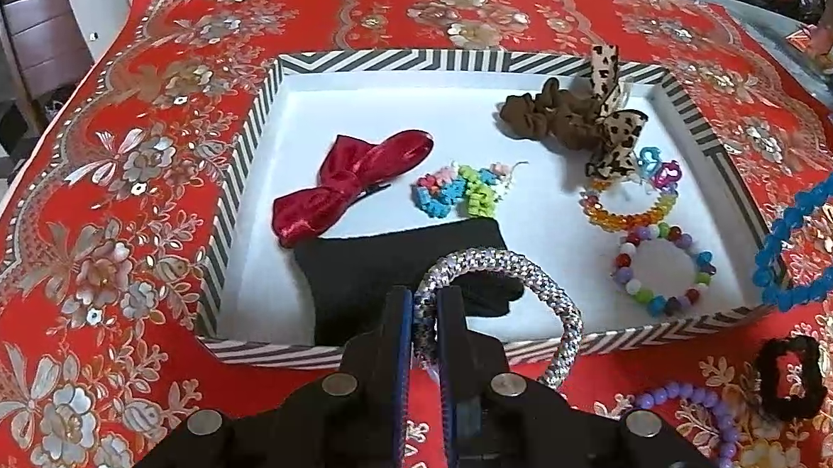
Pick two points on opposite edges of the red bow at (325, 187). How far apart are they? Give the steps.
True size ≈ 10.0 cm
Opposite edges: (272, 227), (406, 129)
Size in pixels = √((406 - 272)² + (227 - 129)²) = 166 px
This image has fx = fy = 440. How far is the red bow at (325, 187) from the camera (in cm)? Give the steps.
Depth = focal length × true size / size in pixels = 440 × 10.0 / 166 = 26.5 cm
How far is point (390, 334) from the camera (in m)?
0.101
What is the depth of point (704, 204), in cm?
27.6
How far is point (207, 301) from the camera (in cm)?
18.4
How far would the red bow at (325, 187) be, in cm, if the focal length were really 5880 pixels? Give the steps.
Depth = focal length × true size / size in pixels = 5880 × 10.0 / 166 = 354.2 cm
